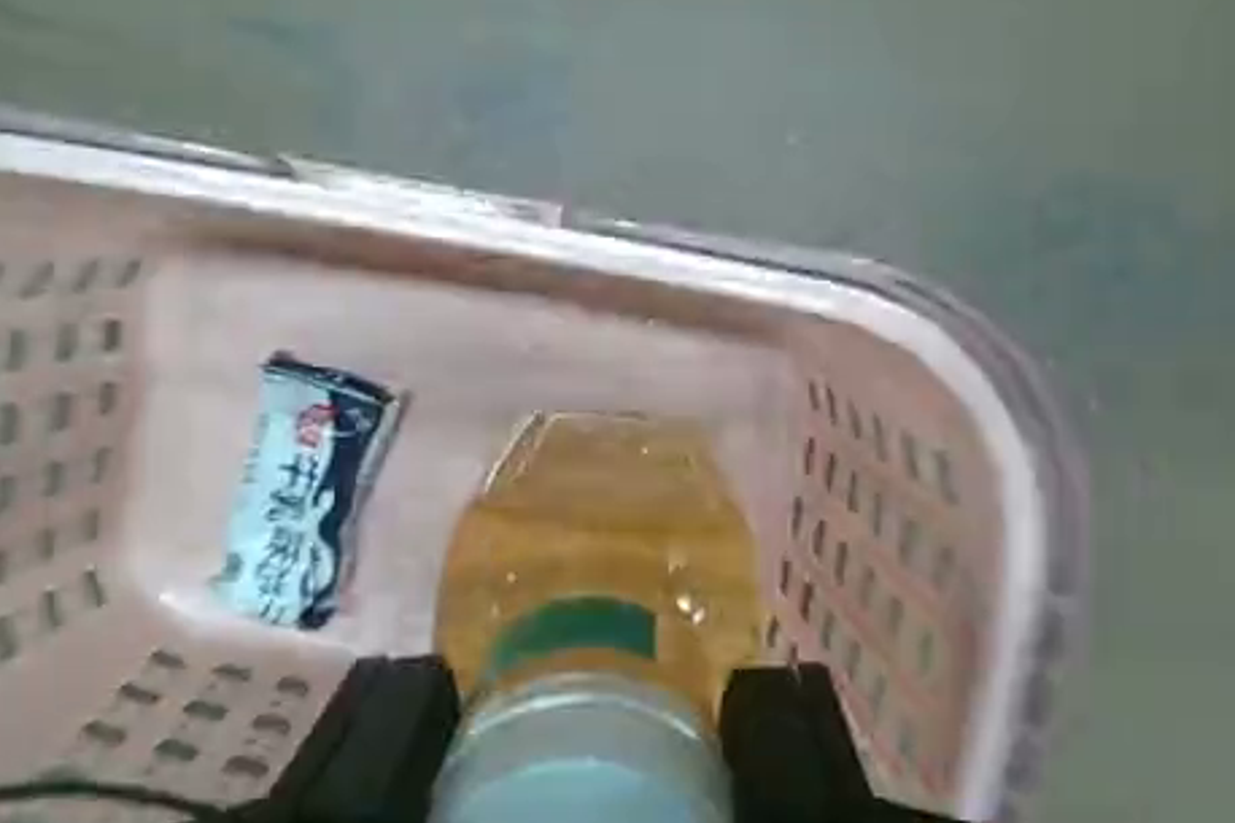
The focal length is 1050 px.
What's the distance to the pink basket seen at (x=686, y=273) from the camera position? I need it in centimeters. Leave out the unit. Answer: 21.0
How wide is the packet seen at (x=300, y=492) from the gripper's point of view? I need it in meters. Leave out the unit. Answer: 0.042
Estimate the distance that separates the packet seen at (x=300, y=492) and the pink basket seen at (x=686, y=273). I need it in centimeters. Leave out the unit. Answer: 20.4
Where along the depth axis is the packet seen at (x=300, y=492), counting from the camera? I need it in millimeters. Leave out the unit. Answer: 357
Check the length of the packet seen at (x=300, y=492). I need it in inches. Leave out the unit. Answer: 3.6
